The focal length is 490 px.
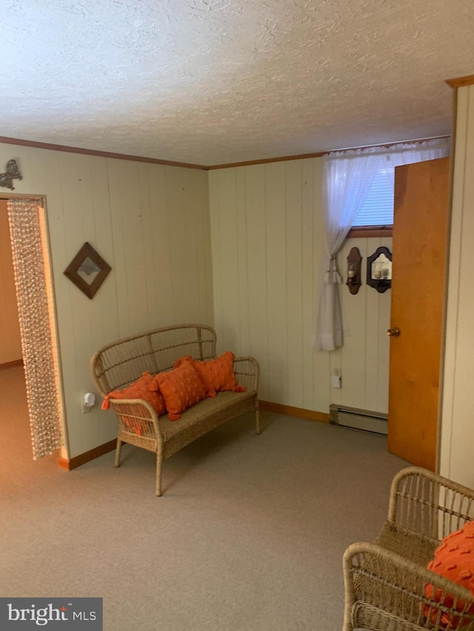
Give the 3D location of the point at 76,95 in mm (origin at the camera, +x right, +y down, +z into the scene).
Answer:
(-723, -992, 2219)

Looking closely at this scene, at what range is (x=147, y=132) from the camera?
3029mm

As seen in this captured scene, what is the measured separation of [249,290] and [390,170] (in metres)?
1.67

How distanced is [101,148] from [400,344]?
2.59 m

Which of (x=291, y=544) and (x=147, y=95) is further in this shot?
(x=291, y=544)

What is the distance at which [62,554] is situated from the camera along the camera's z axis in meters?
2.70

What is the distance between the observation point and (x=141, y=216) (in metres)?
4.07

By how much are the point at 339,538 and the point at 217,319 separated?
8.71 feet

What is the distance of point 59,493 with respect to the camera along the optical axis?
10.9 ft

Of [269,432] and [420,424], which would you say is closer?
[420,424]

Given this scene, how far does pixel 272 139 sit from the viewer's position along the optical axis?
342 cm

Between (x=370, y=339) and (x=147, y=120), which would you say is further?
(x=370, y=339)

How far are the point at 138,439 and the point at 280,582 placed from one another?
4.51 ft

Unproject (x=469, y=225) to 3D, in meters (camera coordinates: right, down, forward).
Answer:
(1.06, -0.41, 2.25)

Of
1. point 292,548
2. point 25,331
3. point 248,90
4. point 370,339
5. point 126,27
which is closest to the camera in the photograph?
point 126,27

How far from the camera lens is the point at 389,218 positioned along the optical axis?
12.8 ft

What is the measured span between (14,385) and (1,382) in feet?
0.72

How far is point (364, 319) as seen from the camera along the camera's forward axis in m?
4.12

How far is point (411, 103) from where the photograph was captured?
8.44 ft

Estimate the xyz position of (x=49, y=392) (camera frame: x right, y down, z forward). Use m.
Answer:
(-1.35, 0.56, 3.55)

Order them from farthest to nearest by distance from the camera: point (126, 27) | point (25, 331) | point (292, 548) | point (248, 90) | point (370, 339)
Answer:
point (370, 339), point (25, 331), point (292, 548), point (248, 90), point (126, 27)

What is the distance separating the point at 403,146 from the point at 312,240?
1029mm

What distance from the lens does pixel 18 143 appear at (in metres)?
3.15
